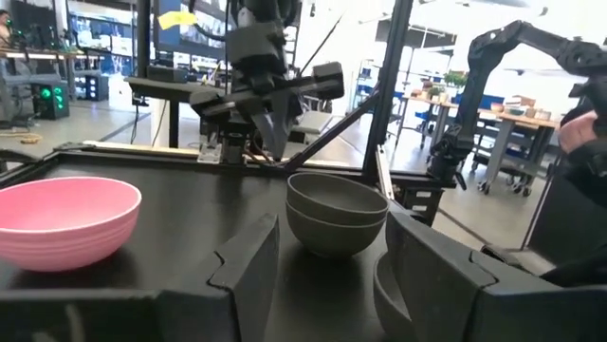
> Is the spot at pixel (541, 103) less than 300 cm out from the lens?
No.
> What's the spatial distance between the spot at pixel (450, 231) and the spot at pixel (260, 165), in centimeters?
About 261.1 cm.
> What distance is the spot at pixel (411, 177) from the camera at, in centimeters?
About 89.6 cm.
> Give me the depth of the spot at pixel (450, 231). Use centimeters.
About 286.2 cm.
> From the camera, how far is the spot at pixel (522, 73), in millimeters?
About 4237 mm.
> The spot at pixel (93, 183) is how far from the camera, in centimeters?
About 41.8 cm.
